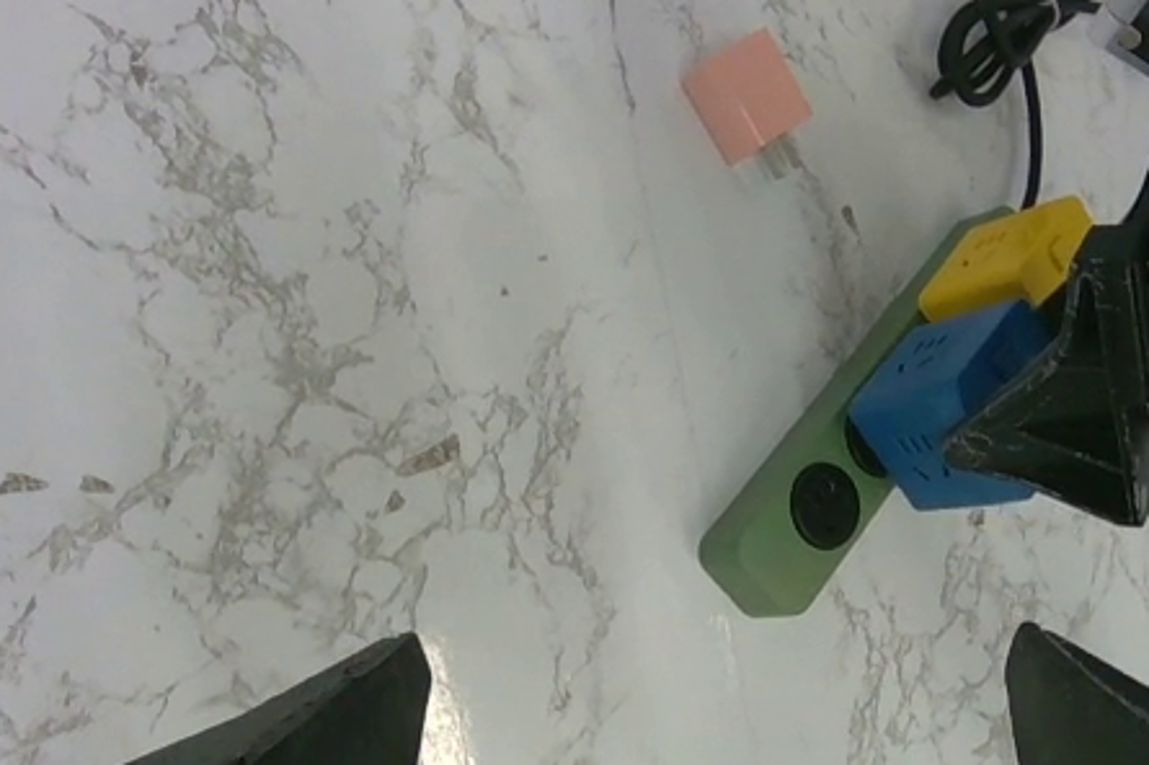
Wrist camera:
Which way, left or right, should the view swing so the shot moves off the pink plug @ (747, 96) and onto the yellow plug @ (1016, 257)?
right
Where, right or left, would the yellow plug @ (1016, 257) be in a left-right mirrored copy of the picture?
left
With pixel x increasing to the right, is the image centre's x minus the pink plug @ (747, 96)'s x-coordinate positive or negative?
negative
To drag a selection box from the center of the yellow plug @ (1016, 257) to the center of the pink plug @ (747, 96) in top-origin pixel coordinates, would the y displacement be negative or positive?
negative
